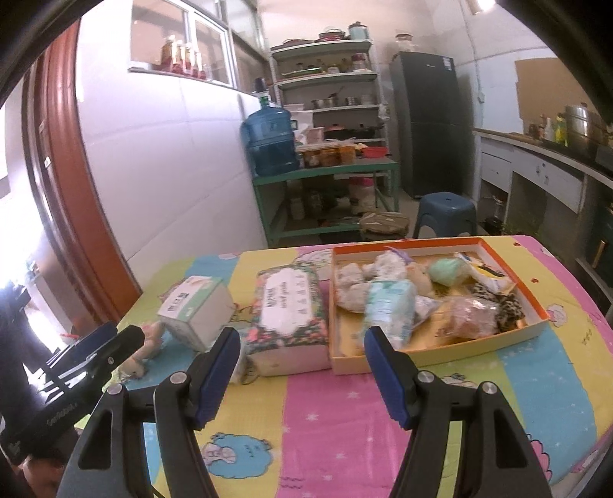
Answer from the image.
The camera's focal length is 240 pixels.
- Camera-to-white-green tissue box at pixel x=195, y=307 range (centimeters)? Round it. Don't use digits.
- Twenty-eight centimetres
- Next: depth of the dark fridge at pixel x=425, y=123 minus depth of the blue stool at pixel x=446, y=215. Answer in centimeters. Round it. Don't use digits.
- Seventy-one centimetres
- Is distance camera to the spot at pixel x=180, y=246 smaller than 100 centimetres?
- Yes
- Camera-to-floral tissue pack at pixel x=287, y=307 range (centimeters)? Round it. Don't use digits.
- Twenty-six centimetres
- need distance the dark fridge at pixel x=425, y=123 to the white-green tissue box at pixel x=195, y=307
Answer in centimeters. Round it. Don't use digits.
- Two hundred twenty-nine centimetres
